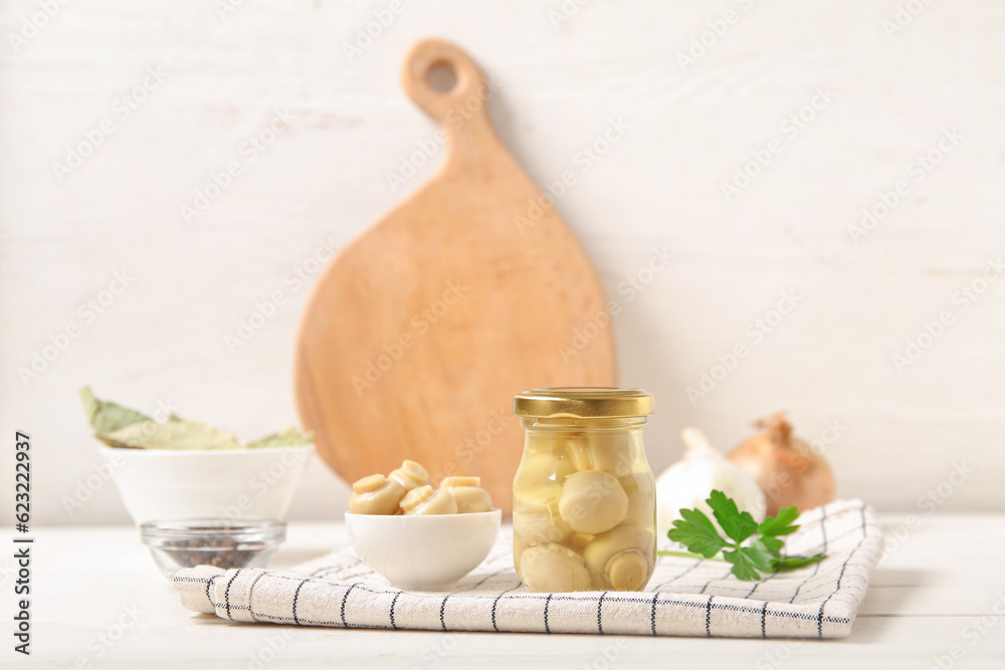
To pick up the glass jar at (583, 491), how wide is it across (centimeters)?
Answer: approximately 6.1 centimeters
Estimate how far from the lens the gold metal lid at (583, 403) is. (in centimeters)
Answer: approximately 59.5 centimeters
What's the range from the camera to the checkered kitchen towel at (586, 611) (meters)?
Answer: approximately 0.567 meters
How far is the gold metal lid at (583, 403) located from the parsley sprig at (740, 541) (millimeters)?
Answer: approximately 119 millimeters
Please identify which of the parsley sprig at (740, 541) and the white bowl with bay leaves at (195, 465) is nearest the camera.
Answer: the parsley sprig
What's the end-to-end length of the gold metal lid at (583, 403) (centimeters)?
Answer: approximately 5.9 centimeters
